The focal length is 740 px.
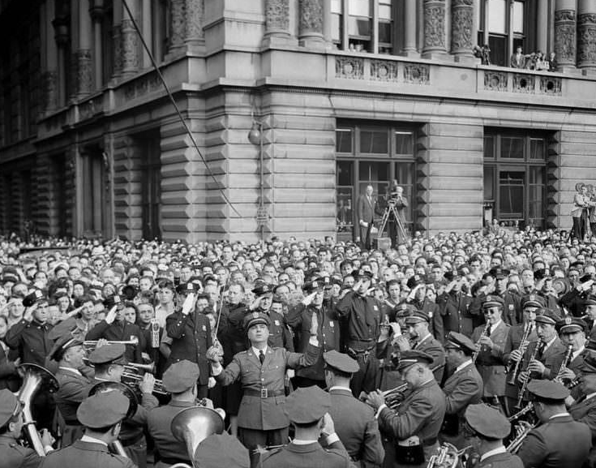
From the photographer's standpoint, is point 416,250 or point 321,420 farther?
point 416,250

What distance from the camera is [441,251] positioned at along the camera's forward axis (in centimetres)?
1993

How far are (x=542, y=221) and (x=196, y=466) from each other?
2951cm

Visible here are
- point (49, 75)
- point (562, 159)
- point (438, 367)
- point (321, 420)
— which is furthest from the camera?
point (49, 75)

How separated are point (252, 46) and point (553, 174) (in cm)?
1432

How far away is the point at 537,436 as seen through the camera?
5.51 metres

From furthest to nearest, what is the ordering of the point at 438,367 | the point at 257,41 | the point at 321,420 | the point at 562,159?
the point at 562,159
the point at 257,41
the point at 438,367
the point at 321,420

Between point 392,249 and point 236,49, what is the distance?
8.42m

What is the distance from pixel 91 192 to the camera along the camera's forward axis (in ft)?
122

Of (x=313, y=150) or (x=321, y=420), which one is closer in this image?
(x=321, y=420)

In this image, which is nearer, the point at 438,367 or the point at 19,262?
the point at 438,367

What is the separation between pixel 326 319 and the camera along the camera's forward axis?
12.2 m

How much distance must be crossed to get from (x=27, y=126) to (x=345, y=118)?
28831mm

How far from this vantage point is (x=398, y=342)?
327 inches

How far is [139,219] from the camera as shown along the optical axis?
31570mm

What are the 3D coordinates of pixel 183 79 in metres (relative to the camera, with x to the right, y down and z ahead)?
(-4.07, -5.51, 26.37)

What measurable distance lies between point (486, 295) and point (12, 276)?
29.2 ft

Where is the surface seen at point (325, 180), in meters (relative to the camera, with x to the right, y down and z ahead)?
(0.97, -1.88, 26.00)

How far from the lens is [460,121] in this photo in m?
28.4

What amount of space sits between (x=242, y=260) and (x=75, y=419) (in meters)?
11.0

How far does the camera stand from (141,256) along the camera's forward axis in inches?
866

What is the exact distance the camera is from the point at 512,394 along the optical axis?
9.49 metres

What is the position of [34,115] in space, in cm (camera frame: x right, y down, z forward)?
(-1628, -731, 4562)
